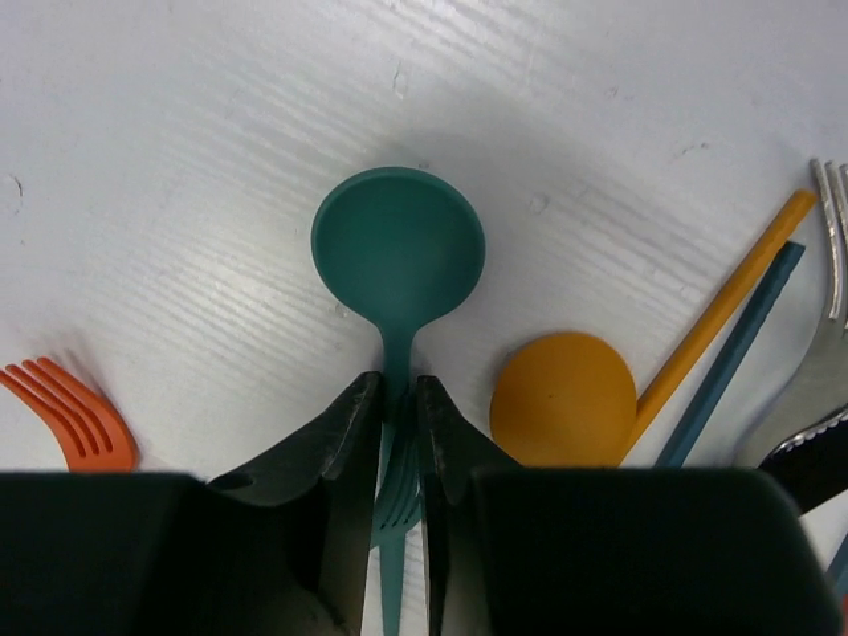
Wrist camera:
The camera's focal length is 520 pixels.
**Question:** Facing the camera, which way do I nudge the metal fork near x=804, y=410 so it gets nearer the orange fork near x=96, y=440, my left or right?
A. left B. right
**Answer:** B. right

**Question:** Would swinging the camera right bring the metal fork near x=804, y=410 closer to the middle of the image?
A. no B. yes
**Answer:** B. yes

